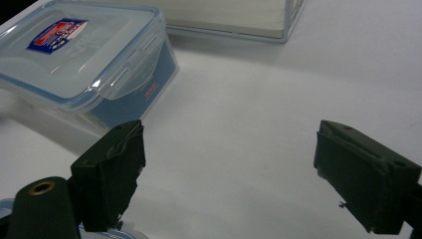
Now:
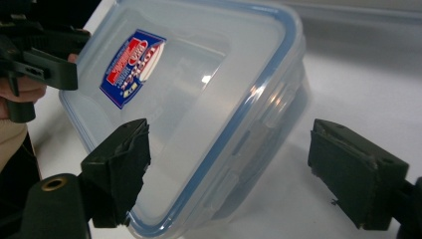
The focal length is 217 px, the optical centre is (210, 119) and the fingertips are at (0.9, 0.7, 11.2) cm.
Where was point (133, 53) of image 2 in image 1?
[61, 28]
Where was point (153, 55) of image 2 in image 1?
[78, 27]
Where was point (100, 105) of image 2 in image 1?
[26, 58]
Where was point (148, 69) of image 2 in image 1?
[74, 33]
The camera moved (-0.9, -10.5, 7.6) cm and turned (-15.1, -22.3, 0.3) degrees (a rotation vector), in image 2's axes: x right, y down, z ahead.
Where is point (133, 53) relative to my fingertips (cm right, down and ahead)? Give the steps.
Match in image 1: (61, 28)
Lens distortion: small
With the camera's turn undone = (61, 28) rotated by (15.1, 22.3, -0.3) degrees = (151, -25)
Disparity in y = -25 - 53 = -78 px
Pixels from centre = -25 - 119 = -144 px
Depth = (focal length × move down - pixels from centre × move ahead) / disparity = (217 × (-10.5) - (-144) × 7.6) / (-78) = (-2278.5 - (-1094.4)) / (-78) = -1184.1 / (-78) = 15.2 cm
Right of the camera = (x - centre x) × depth / focal length = (133 - 210) × 15.2 / 217 = -5.4 cm
Down from the camera = (y - centre y) × depth / focal length = (53 - 119) × 15.2 / 217 = -4.6 cm
Offset = (right, down, depth) - fingertips = (-5.4, -4.6, 15.2) - (0.9, 0.7, 11.2) = (-6.3, -5.3, 4.0) cm
If I closed now, would that point be between the fingertips? no
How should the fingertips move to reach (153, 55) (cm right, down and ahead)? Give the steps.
Match in image 1: (78, 27)
Lens distortion: small
With the camera's turn undone = (78, 27) rotated by (15.1, 22.3, -0.3) degrees = (165, -29)
Disparity in y = -29 - 55 = -84 px
Pixels from centre = -29 - 119 = -148 px
Depth = (focal length × move down - pixels from centre × move ahead) / disparity = (217 × (-10.5) - (-148) × 7.6) / (-84) = (-2278.5 - (-1124.8)) / (-84) = -1153.7 / (-84) = 13.7 cm
Right of the camera = (x - centre x) × depth / focal length = (153 - 210) × 13.7 / 217 = -3.6 cm
Down from the camera = (y - centre y) × depth / focal length = (55 - 119) × 13.7 / 217 = -4.0 cm
Offset = (right, down, depth) - fingertips = (-3.6, -4.0, 13.7) - (0.9, 0.7, 11.2) = (-4.5, -4.7, 2.5) cm
If I closed now, would that point be between the fingertips? no
